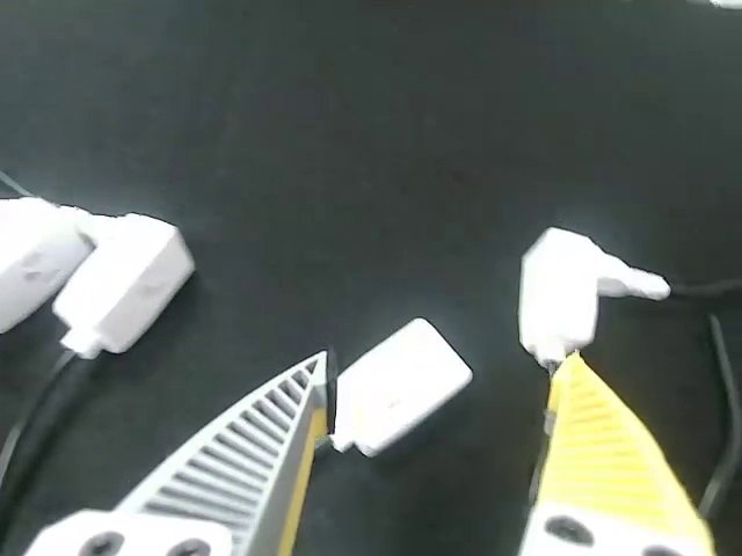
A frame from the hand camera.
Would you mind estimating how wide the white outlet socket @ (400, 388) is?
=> 3.2 cm
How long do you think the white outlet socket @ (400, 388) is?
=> Roughly 5.7 cm.
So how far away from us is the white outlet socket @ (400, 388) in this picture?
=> 19.6 cm, roughly.
